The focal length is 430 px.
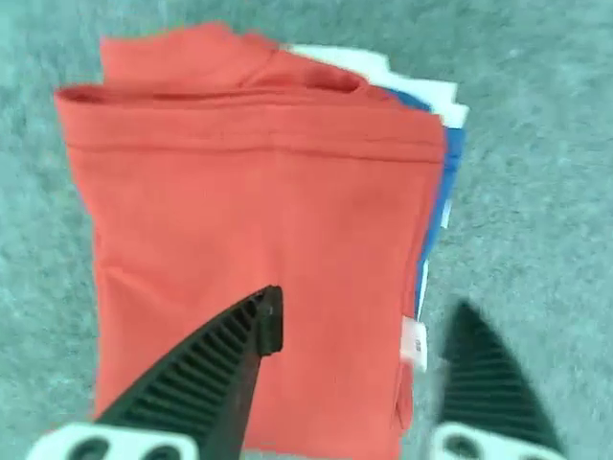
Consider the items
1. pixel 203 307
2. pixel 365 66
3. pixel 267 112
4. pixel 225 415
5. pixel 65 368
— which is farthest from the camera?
pixel 65 368

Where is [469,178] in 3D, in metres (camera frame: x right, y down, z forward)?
(0.087, -0.029, 0.243)

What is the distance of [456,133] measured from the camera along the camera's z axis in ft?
0.639

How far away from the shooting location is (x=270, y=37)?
0.216 meters

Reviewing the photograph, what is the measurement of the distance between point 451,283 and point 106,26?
22.5 centimetres

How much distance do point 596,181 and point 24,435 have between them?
13.87 inches

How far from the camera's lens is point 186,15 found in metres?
0.210

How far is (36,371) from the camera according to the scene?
0.748 ft

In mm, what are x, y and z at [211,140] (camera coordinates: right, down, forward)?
(-41, -35, 168)

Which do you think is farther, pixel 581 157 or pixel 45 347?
pixel 581 157

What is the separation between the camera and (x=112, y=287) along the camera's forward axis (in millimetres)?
185

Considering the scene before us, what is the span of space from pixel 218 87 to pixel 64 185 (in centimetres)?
10.1

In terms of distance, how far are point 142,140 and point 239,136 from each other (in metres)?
0.037

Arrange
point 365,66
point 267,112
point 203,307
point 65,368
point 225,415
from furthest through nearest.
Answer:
point 65,368 → point 365,66 → point 203,307 → point 267,112 → point 225,415

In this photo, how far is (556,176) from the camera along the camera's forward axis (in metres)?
0.250

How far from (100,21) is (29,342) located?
0.165m

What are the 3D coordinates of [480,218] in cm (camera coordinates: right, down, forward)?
(9.4, -0.7, 24.8)

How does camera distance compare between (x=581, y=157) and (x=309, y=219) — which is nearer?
(x=309, y=219)

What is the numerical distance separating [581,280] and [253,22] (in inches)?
9.41

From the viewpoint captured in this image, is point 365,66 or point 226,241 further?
point 365,66

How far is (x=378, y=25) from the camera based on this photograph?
0.222m

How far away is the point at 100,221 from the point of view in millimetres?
177

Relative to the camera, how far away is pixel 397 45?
0.225 meters
